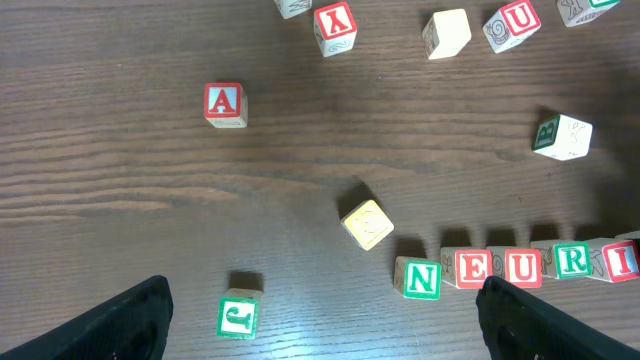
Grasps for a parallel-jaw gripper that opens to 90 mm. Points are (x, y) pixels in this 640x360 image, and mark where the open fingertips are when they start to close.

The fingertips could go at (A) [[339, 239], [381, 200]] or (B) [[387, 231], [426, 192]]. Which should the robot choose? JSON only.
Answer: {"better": "A", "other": "finger_hits_object"}

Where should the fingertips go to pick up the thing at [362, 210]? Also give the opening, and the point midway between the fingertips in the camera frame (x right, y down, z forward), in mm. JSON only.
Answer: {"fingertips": [[339, 243], [386, 204]], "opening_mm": 53, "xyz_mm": [36, 38, 283]}

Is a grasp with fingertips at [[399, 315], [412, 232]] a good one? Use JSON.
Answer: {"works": true}

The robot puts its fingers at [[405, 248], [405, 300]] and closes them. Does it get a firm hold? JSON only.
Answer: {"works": true}

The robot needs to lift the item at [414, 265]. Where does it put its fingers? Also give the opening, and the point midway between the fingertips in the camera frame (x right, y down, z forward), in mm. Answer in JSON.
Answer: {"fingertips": [[410, 304], [415, 245]], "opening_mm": 51, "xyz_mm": [78, 82, 280]}

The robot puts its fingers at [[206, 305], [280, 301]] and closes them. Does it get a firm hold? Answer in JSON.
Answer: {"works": true}

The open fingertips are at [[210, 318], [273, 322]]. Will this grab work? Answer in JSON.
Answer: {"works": true}

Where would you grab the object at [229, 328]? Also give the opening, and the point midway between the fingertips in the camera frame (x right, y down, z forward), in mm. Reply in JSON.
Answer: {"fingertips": [[212, 308], [274, 311]], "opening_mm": 52, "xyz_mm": [-66, 108, 270]}

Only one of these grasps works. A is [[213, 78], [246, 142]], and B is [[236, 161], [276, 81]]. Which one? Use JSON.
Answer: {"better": "A", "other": "slips"}

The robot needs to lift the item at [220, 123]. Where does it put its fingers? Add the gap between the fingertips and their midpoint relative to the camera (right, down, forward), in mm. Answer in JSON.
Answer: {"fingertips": [[201, 111], [258, 110]], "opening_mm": 51, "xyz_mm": [-82, -62, 288]}

